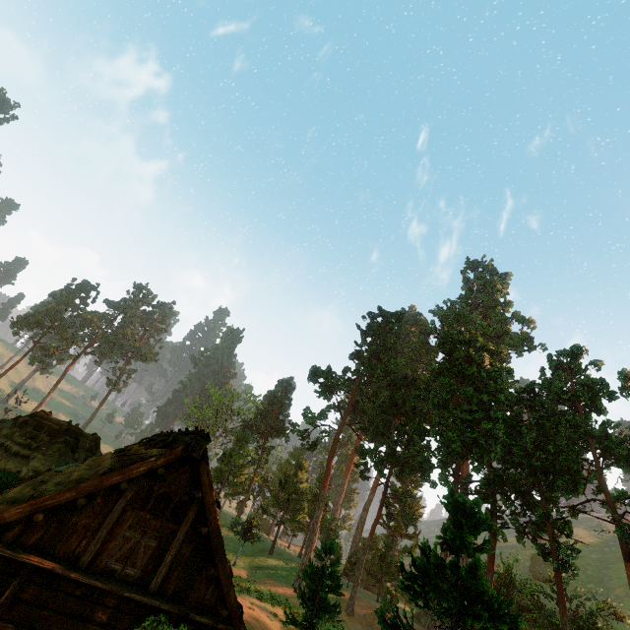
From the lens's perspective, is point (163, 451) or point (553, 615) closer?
point (163, 451)

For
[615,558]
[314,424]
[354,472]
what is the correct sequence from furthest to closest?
[354,472], [615,558], [314,424]

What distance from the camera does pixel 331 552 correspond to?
20.5 meters

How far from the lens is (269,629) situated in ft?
69.1

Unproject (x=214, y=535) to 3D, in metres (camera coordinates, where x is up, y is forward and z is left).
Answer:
(-6.94, 9.93, 3.18)

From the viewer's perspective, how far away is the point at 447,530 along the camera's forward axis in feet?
35.4

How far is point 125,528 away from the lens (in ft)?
30.6

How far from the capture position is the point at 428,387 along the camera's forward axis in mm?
36594

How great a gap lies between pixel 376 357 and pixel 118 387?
176ft

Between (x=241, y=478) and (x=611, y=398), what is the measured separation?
46.4m

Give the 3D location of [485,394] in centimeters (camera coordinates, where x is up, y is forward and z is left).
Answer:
(-832, 3306, -1793)

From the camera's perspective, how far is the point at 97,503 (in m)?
9.17

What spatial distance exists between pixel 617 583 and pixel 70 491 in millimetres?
68486

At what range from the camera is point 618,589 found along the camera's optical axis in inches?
1673

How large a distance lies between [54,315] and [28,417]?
5629 centimetres

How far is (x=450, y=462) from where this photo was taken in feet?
98.7

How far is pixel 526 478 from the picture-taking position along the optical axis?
28.8m

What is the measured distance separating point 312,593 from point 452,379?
22.0 m

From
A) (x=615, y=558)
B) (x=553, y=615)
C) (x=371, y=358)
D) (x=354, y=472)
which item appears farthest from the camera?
(x=354, y=472)

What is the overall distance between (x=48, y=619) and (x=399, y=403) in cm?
3356

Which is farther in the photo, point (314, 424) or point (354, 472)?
point (354, 472)

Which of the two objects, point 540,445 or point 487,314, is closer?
point 540,445

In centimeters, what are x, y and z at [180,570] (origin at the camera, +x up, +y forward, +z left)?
(-785, 968, 413)
